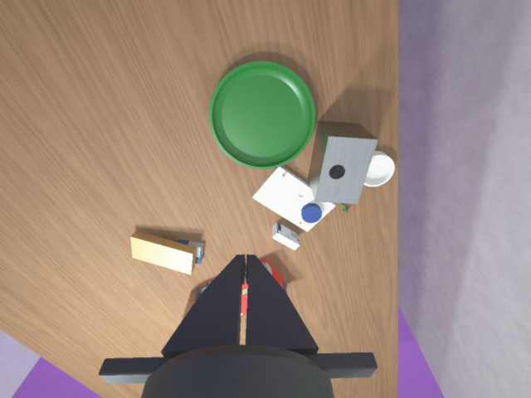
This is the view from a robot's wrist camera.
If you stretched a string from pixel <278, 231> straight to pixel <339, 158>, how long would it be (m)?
0.178 meters
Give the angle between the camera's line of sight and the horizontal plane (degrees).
58 deg
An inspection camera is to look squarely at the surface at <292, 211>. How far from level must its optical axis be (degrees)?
90 deg
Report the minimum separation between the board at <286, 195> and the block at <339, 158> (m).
0.008 meters
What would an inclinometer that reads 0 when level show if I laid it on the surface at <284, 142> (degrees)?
0 deg
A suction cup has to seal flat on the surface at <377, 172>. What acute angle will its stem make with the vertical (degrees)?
0 deg
